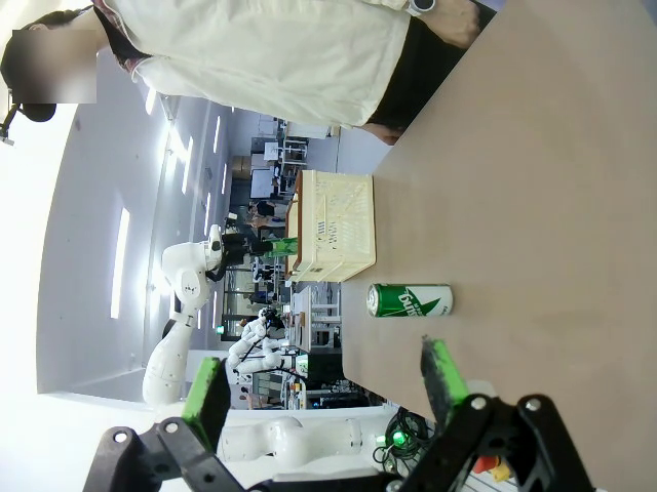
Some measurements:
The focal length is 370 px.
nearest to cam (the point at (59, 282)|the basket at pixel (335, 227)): The basket at pixel (335, 227)
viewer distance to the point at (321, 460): 0.93 m
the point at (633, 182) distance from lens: 0.25 m
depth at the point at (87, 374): 2.24 m
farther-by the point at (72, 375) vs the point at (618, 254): 1.75 m
